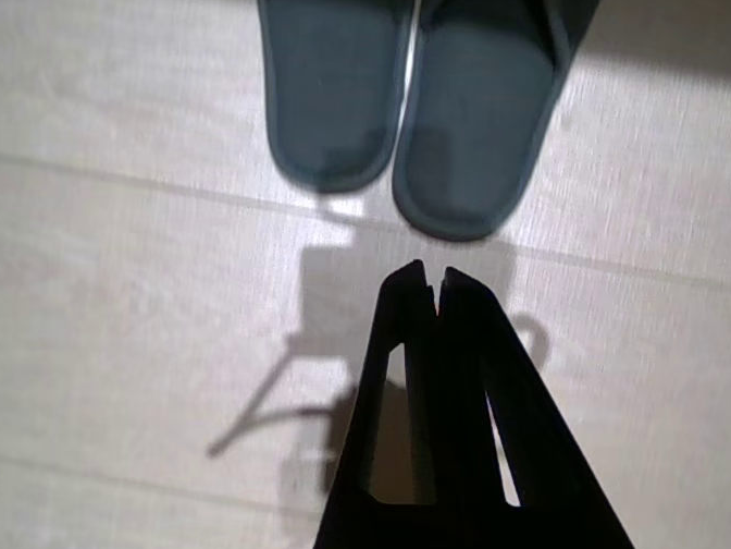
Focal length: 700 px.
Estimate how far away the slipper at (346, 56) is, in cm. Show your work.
True span ≈ 8.5 cm
Opposite edges: (264, 56), (405, 56)
Span in the image = 405 - 264 = 141 px
Depth = focal length · true span / span in the image = 700 · 8.5 / 141 = 42.2 cm
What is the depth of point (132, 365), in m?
0.459
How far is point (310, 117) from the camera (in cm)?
42.4
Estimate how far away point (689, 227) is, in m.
0.440
